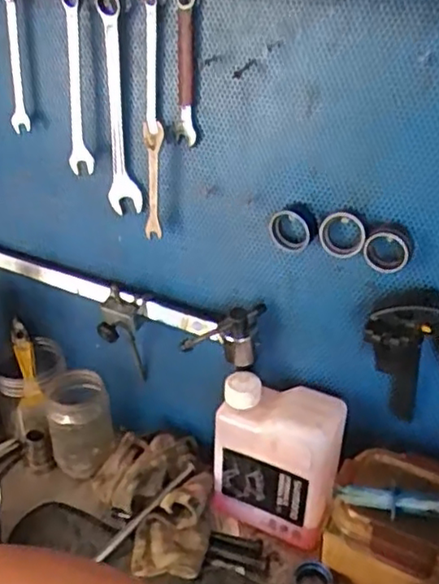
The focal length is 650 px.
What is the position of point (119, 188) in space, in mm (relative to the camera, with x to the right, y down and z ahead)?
(-103, -107, 662)

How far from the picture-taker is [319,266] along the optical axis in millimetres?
607

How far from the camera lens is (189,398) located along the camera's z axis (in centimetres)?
78.1

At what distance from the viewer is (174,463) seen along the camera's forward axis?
74.1 cm

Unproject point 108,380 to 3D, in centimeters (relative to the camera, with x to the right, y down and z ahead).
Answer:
(-13.7, 10.9, 79.7)

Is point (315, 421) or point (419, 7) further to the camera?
point (315, 421)

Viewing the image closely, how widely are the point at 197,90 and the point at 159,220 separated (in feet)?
0.444

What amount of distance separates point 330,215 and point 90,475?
0.410 metres

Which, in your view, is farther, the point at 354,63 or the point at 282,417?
the point at 282,417

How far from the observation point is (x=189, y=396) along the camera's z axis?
2.550 ft

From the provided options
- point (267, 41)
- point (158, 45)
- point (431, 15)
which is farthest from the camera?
point (158, 45)

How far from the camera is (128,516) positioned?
0.710 meters

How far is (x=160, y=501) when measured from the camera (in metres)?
0.704

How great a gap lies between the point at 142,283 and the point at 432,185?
0.330m

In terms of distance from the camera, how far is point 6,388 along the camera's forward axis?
766 mm

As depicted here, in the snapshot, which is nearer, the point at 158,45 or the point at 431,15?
the point at 431,15

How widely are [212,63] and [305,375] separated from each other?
12.40 inches

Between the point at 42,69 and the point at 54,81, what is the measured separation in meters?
0.018

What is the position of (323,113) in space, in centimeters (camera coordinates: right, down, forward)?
(8.9, -15.4, 56.0)

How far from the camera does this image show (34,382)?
77.3 cm

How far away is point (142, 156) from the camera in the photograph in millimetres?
646

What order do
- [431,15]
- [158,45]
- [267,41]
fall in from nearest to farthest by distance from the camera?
[431,15], [267,41], [158,45]

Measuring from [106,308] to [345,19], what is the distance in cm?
36.9
